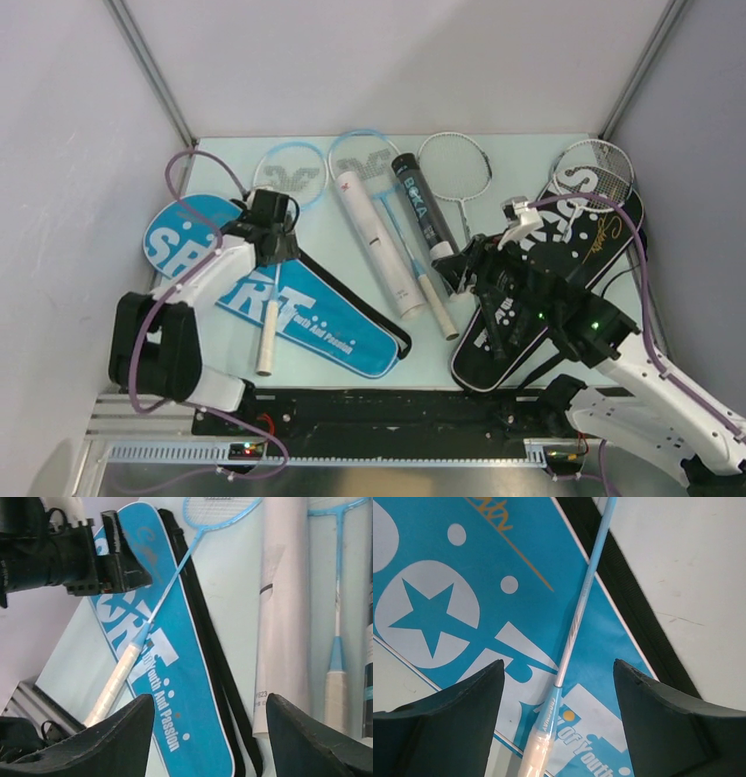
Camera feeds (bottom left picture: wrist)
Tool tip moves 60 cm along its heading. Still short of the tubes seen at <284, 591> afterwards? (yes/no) No.
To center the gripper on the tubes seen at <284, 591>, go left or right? Right.
